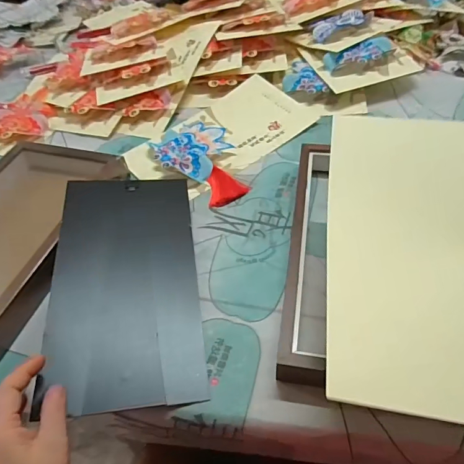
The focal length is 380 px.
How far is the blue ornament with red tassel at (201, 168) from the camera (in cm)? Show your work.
Endpoints: (185, 126), (224, 205)
Actual size ≈ 14.4 cm
Size in pixels = √((224 - 185)² + (205 - 126)²) = 88 px
Depth = focal length · actual size / size in pixels = 380 · 14.4 / 88 = 62.2 cm
